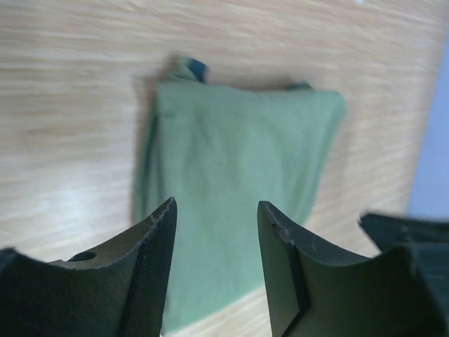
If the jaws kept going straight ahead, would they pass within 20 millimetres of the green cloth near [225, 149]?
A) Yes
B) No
B)
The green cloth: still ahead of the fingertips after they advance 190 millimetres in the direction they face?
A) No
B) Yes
A)
